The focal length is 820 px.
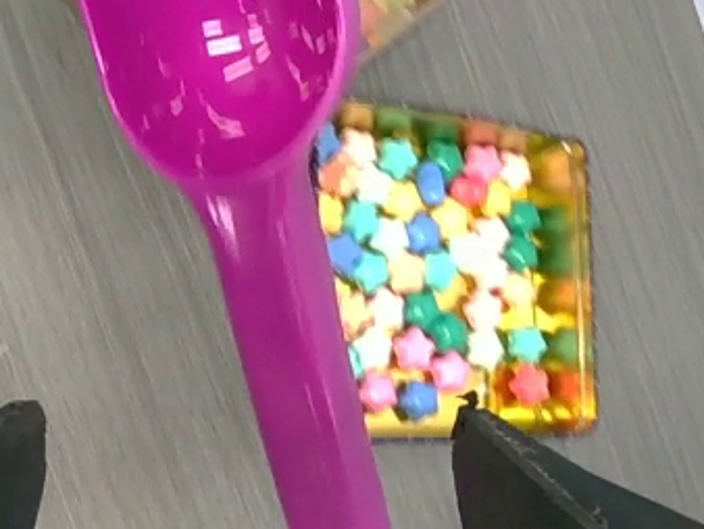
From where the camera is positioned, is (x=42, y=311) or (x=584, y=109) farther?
(x=584, y=109)

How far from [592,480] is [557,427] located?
0.368m

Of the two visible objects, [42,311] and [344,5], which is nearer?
[344,5]

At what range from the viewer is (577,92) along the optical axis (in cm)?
55.9

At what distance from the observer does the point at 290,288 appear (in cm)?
17.5

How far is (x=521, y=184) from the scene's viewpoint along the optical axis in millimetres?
509

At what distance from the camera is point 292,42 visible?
0.579ft

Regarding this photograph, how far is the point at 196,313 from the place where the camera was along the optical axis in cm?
41.3

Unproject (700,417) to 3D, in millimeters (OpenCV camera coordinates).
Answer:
(230, 103, 562)

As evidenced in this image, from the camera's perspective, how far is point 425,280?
18.08 inches

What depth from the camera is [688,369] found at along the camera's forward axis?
563 millimetres

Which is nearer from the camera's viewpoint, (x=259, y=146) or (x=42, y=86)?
(x=259, y=146)

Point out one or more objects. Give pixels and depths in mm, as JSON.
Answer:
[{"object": "scoop", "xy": [217, 15], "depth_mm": 182}]

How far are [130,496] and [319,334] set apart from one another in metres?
0.245

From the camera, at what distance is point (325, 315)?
183mm

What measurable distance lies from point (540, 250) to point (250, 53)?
351 millimetres

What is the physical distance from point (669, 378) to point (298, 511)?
0.426 meters

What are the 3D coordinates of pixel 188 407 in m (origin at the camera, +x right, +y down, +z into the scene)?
(-0.083, 0.072, 0.402)
